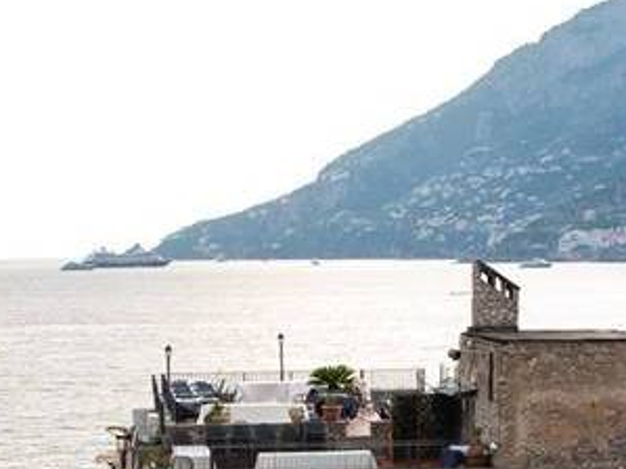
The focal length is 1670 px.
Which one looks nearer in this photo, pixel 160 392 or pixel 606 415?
pixel 606 415

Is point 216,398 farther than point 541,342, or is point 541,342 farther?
point 216,398

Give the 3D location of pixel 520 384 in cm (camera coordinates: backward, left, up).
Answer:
(-2665, -330, -239)

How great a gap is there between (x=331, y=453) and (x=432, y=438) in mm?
3021

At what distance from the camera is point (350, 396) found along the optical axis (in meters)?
34.8

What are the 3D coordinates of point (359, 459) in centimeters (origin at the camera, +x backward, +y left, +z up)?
(-2786, -77, -377)

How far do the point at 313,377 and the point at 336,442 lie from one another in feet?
22.6

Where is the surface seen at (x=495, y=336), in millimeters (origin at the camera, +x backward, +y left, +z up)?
(-28078, -3052, -1707)

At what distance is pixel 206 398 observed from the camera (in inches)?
1599

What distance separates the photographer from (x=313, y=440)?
97.1 feet

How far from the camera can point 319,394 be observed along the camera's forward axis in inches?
1366

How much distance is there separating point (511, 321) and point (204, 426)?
19.3ft

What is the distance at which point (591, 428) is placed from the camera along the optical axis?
1047 inches

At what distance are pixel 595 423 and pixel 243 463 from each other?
6043 mm

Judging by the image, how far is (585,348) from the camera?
86.8ft

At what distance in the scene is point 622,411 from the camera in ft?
87.3

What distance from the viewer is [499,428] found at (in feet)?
89.3

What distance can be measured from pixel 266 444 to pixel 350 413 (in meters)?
5.22

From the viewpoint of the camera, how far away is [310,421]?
30.2 meters

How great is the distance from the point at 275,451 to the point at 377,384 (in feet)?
35.7

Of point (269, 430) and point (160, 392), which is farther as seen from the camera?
point (160, 392)
